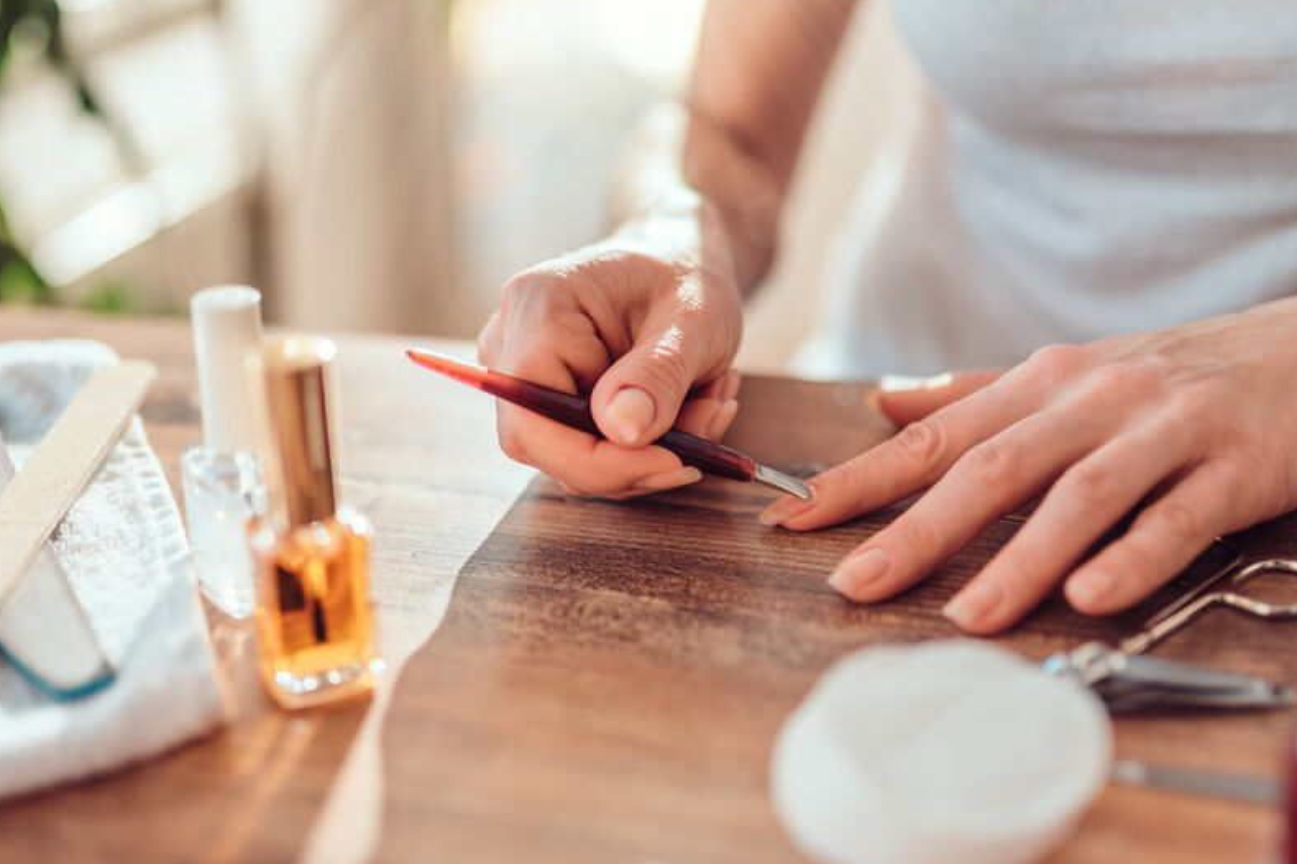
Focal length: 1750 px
Q1. Find the distance between the white bottle cap at [227, 365] and the camera. Tell me briefly.
A1. 15.9 in.

Q2. camera to the bottle cap at [299, 427] distance pls
Tell me briefly.
A2. 14.8 in from the camera.

Q3. The gold nail polish bottle at [307, 544] is how far from the camera? Tell me briefly.
A3. Looks like 15.5 in.

Q4. How far into the scene is the point at [504, 687], counting from the camera? Answer in a sentence.
A4. It's 16.0 in away.

